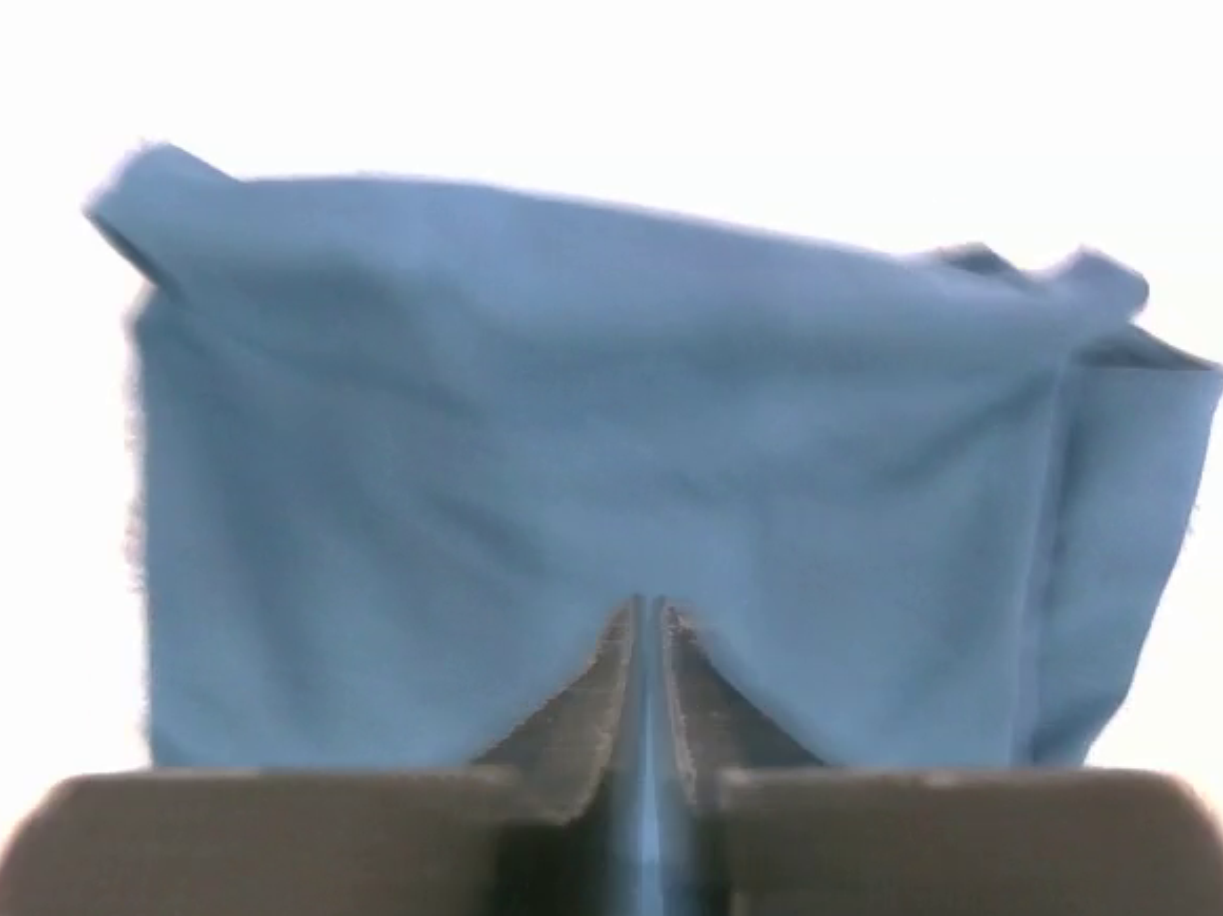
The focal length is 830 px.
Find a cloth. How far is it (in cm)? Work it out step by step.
Location: (455, 415)
Edges: (145, 455), (1200, 467)
Apparent size = √((1200 − 145)² + (467 − 455)²) = 1055 px
Physical size ≈ 30.5 cm
Distance = focal length × physical size / apparent size = 830 × 30.5 / 1055 = 24.0 cm
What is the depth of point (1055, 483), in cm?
22.1
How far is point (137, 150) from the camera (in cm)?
27.3
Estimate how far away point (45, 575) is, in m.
0.276
